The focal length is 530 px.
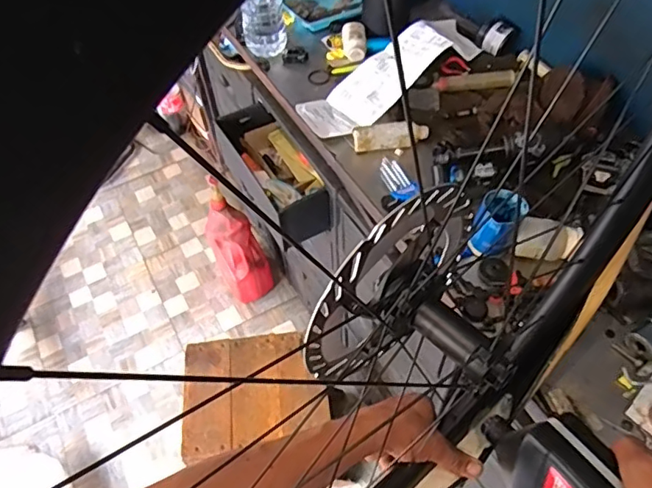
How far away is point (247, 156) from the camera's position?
1.15 metres

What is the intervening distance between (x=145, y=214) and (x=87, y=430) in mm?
776

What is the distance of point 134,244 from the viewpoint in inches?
72.21

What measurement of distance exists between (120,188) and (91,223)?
17.1 cm

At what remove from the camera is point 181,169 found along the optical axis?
200.2 cm

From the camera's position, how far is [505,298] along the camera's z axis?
2.241 feet

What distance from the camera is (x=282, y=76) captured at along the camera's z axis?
39.19 inches

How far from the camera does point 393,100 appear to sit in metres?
0.90

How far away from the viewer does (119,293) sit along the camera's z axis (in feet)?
5.68

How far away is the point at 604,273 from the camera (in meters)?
0.57

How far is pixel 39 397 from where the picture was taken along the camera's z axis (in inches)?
59.78

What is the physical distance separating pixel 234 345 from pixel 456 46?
750 millimetres

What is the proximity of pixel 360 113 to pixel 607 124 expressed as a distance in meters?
0.38

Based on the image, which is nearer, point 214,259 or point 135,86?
point 135,86

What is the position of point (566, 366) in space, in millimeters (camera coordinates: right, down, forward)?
(281, 144, 632)

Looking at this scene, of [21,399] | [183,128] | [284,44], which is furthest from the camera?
[183,128]

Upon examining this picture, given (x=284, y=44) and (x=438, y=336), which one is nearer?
(x=438, y=336)

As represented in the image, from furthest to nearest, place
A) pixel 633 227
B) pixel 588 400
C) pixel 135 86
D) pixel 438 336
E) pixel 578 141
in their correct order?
pixel 578 141 > pixel 588 400 > pixel 633 227 > pixel 438 336 > pixel 135 86

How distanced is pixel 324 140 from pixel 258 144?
37.4cm

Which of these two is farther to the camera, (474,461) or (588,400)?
(588,400)

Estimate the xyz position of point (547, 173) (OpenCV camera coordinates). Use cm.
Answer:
(32.5, -10.4, 80.1)

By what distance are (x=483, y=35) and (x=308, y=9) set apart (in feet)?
1.19

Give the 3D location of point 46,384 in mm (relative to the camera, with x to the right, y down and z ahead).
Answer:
(-841, 422, 1574)
